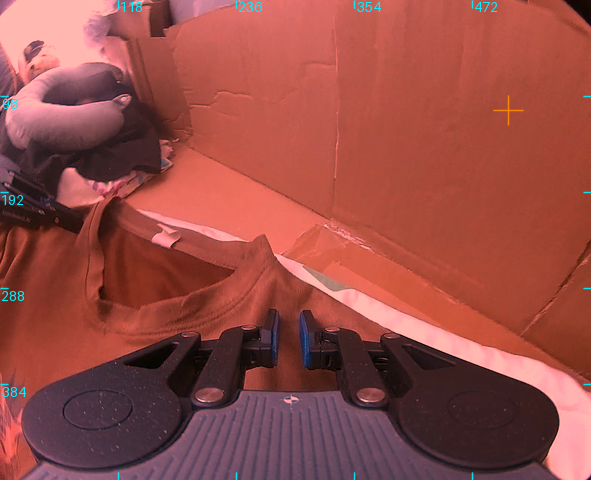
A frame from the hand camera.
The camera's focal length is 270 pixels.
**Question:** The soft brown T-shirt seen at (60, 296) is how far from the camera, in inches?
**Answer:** 7.6 inches.

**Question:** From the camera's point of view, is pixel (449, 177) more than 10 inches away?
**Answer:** No.

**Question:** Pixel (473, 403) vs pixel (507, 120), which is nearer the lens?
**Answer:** Pixel (473, 403).

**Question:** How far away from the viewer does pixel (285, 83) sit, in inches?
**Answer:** 8.8 inches.

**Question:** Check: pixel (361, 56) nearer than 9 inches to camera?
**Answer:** Yes.

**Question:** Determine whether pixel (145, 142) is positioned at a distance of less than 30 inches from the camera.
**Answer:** Yes.

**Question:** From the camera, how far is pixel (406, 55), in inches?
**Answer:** 5.1 inches.

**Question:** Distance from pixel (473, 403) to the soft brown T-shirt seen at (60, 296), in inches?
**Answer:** 12.2 inches.

